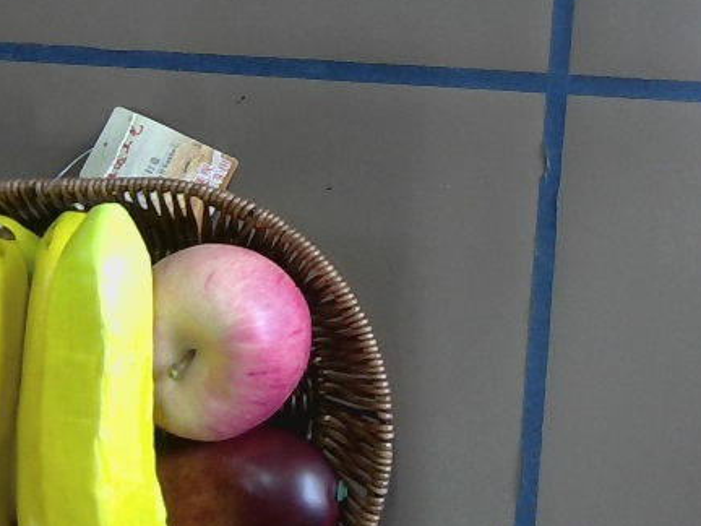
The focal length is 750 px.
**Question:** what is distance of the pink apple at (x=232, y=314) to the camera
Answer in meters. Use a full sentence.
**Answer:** Relative to the camera, the pink apple at (x=232, y=314) sits at a depth of 0.301 meters.

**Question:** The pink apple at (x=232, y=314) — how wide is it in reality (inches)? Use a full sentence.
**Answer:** The width of the pink apple at (x=232, y=314) is 2.6 inches.

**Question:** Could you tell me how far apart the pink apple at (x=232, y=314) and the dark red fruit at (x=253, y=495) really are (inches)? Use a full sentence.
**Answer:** The pink apple at (x=232, y=314) and the dark red fruit at (x=253, y=495) sit about 3.3 inches from each other.

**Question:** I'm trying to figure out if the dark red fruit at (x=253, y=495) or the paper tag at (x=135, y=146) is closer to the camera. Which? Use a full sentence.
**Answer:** Of the dark red fruit at (x=253, y=495) and the paper tag at (x=135, y=146), the lower depth value goes to the dark red fruit.

